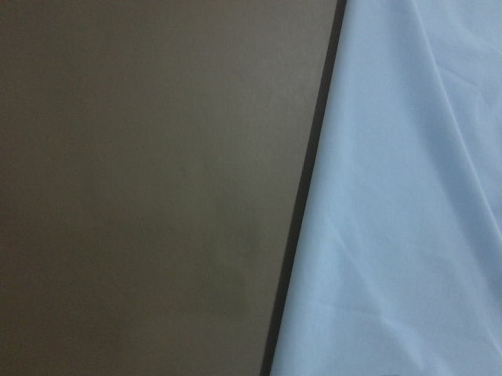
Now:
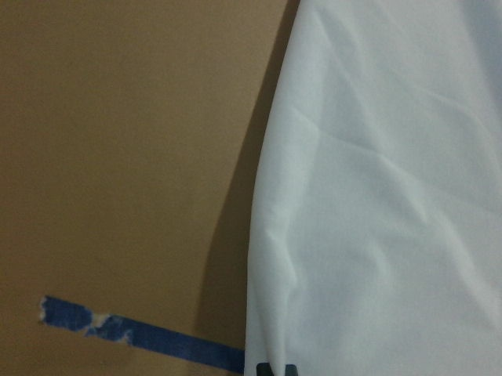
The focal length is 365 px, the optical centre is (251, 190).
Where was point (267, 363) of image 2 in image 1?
out of view
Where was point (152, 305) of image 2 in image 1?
out of view
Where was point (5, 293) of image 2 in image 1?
out of view
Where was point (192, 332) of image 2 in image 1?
out of view
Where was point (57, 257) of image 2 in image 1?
out of view
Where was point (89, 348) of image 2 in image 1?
out of view
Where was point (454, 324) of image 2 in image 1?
out of view
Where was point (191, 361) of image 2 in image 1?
out of view
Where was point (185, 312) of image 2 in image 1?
out of view
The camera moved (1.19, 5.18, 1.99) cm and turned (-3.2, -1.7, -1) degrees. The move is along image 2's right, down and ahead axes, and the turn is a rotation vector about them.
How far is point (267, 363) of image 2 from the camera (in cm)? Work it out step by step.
In image 1: out of view, so can't triangulate
Estimated depth ≈ 16.0 cm
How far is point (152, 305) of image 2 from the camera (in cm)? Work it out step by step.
In image 1: out of view, so can't triangulate
Estimated depth ≈ 15.9 cm
